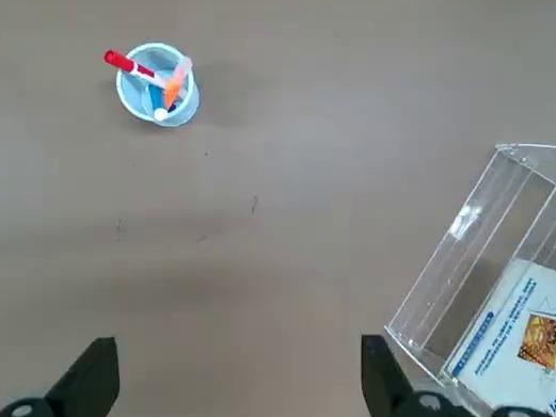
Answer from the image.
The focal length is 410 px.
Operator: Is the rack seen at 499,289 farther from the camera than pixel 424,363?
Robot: nope
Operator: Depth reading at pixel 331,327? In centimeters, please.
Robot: That's 61.4 centimetres.
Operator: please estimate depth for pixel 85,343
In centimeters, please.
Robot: Roughly 59.4 centimetres from the viewpoint.
